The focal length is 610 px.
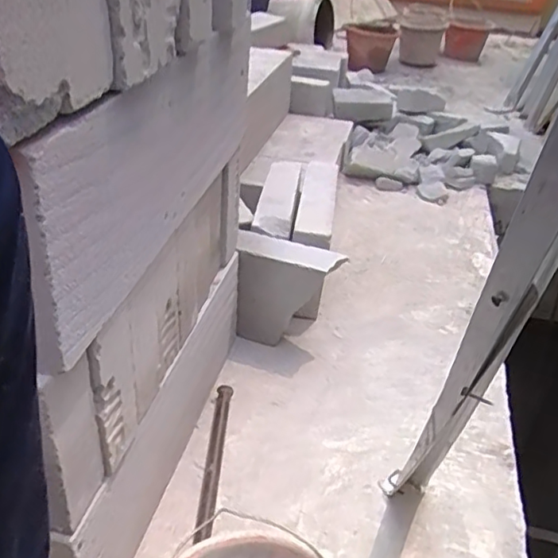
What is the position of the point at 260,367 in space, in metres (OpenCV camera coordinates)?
(-0.035, 0.164, 1.125)

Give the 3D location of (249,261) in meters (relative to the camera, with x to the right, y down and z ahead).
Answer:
(-0.052, -0.031, 1.094)

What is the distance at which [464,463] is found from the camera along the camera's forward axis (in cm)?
95.7

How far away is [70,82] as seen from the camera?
0.430m

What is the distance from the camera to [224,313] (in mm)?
1098

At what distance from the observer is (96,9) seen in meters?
0.459

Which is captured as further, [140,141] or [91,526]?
[91,526]

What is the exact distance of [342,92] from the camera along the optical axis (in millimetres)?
2397

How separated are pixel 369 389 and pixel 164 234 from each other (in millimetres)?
560

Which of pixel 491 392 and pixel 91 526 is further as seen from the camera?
pixel 491 392

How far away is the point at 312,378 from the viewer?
3.649 feet

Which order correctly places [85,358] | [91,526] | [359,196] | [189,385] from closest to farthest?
[85,358]
[91,526]
[189,385]
[359,196]

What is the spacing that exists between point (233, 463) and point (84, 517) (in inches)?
13.18

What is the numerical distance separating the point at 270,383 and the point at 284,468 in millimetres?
186

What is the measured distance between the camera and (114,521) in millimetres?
701

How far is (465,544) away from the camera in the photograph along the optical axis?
83.4 cm

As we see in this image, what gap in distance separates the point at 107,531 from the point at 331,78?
1.839 m

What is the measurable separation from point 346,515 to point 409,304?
0.557m

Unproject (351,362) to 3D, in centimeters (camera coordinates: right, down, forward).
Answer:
(13.8, 15.9, 114.9)

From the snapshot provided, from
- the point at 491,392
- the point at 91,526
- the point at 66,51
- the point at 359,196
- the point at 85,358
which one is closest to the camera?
the point at 66,51

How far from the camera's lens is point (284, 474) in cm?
92.0

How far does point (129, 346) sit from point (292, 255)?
0.463 m

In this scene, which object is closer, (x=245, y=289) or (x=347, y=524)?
(x=347, y=524)
